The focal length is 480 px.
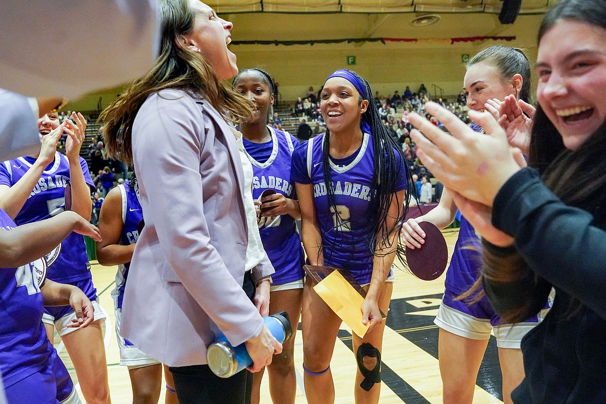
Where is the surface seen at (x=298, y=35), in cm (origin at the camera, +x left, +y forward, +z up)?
(17, 1789, 625)

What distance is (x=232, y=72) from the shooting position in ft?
5.91

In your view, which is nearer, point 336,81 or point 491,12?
point 336,81

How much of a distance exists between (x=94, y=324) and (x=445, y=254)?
5.95 feet

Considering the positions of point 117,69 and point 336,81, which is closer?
point 117,69

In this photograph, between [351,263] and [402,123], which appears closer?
[351,263]

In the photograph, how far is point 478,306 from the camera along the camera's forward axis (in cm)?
214

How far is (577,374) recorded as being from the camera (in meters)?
0.87

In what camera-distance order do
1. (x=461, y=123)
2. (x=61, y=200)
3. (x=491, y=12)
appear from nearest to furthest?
1. (x=461, y=123)
2. (x=61, y=200)
3. (x=491, y=12)

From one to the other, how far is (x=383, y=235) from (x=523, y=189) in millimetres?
1822

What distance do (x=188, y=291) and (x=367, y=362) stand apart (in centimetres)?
150

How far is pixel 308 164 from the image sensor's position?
2.71 metres

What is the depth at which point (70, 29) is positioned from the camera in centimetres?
57

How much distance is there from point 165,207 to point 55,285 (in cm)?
125

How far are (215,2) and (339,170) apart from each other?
12.5 meters

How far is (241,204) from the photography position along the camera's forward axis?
1490mm

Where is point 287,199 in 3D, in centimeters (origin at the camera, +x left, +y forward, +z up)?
(9, 270, 1)

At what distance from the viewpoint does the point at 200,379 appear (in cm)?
138

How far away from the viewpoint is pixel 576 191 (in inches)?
37.2

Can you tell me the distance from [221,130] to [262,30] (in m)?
17.1

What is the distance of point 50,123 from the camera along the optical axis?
252 centimetres

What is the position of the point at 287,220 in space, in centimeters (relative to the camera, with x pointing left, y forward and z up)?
(9, 285, -11)

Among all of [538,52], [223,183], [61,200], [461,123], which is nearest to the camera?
[461,123]
